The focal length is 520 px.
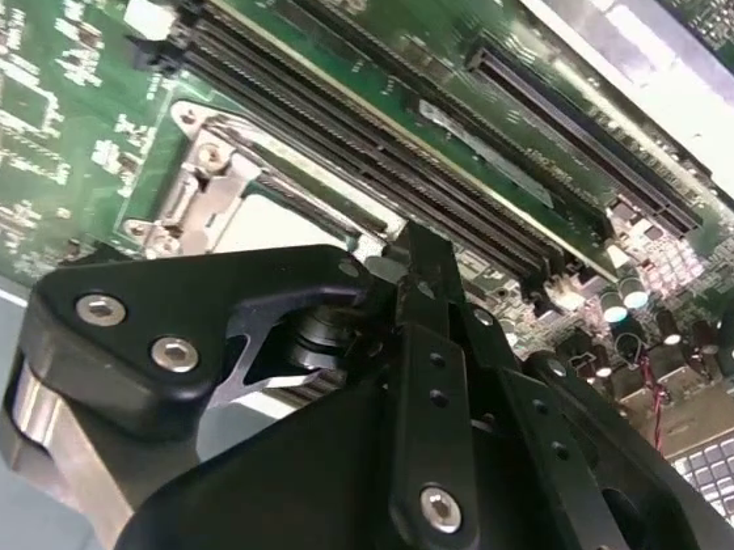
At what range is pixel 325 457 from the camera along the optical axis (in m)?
0.071

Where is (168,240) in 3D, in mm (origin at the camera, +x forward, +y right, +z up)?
(194, -73, 13)

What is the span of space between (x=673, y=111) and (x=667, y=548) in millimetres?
68

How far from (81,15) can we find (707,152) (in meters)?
0.161

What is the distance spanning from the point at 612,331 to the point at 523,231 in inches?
2.47

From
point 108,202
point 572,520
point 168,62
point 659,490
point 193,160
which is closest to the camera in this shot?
point 572,520

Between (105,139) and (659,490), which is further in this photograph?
(105,139)

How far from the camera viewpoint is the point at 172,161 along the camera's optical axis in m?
0.178

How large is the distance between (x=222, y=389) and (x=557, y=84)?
120 millimetres

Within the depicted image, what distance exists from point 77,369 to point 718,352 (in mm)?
220

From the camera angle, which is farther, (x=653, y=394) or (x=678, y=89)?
(x=653, y=394)

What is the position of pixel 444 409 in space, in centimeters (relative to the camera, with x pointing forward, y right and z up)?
(7.9, 1.2, -2.1)

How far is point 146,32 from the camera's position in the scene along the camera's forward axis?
13.2cm

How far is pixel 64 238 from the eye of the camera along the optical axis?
0.683 ft

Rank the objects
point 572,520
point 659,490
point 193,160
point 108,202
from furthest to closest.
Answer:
1. point 108,202
2. point 193,160
3. point 659,490
4. point 572,520

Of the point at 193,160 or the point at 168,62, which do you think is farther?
the point at 193,160

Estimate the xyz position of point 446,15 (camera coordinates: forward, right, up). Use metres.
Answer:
(0.137, 0.021, 0.069)

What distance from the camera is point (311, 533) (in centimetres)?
6.0

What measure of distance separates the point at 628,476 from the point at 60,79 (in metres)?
0.187

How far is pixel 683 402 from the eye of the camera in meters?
0.201

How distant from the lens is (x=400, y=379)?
8.3 centimetres

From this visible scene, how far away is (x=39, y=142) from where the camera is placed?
17.9 cm

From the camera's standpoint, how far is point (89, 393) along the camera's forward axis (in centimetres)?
6.9
